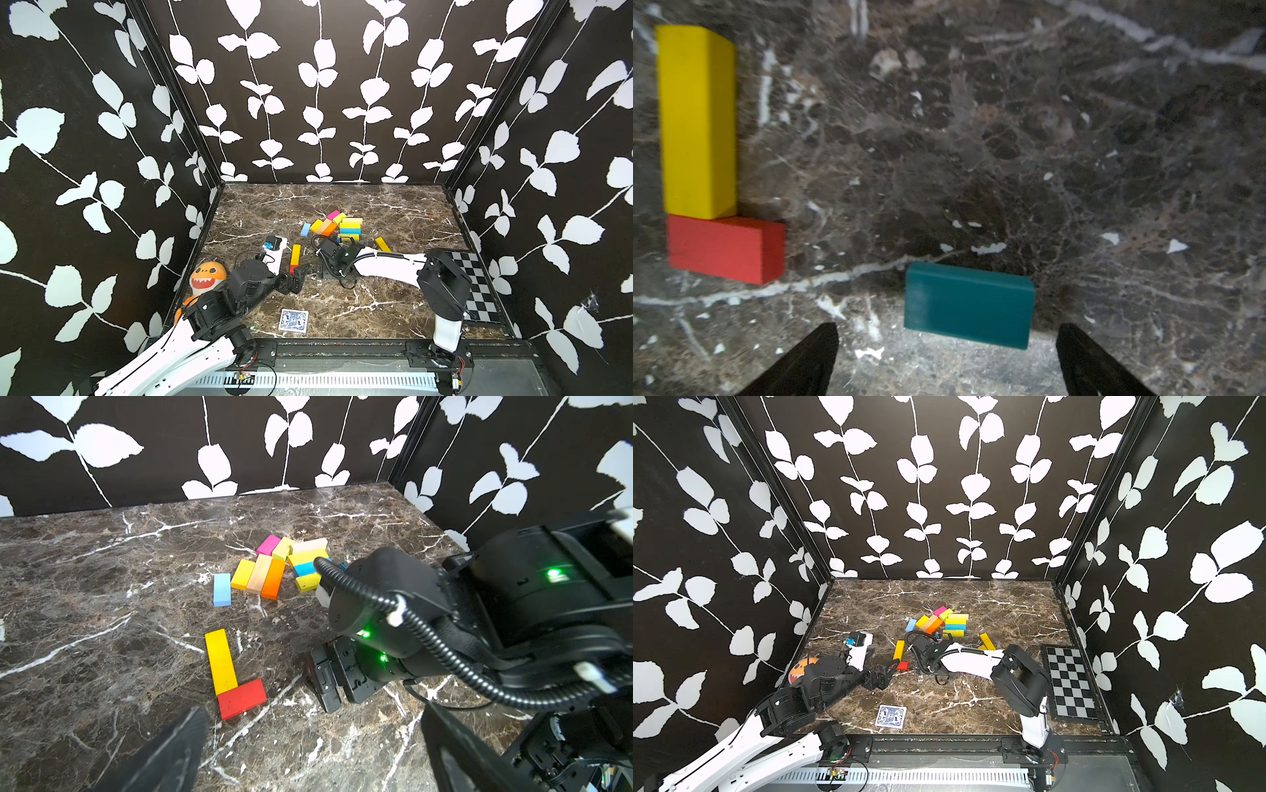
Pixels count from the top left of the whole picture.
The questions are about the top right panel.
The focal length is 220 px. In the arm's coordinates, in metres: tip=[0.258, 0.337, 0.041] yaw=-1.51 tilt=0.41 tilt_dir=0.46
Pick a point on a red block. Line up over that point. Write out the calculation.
Red block: at (725, 248)
Going straight down, the gripper lands at: (950, 316)
Gap right in the image: about -0.123 m
Gap up in the image: about 0.026 m
Image right, in the arm's axes = (cos(yaw), sin(yaw)) = (cos(-1.51), sin(-1.51)) = (0.061, -0.998)
Image up, in the arm's axes = (-sin(yaw), cos(yaw)) = (0.998, 0.061)
Move = gap right * image right + gap up * image up = -0.123 * (0.061, -0.998) + 0.026 * (0.998, 0.061) = (0.018, 0.124) m
New position = tip + move = (0.258, 0.337) + (0.018, 0.124) = (0.276, 0.461) m
Distance to move = sqrt(0.018^2 + 0.124^2) = 0.125 m
Lined up to begin with (within 0.02 m)? 0.125 >= 0.02, so no
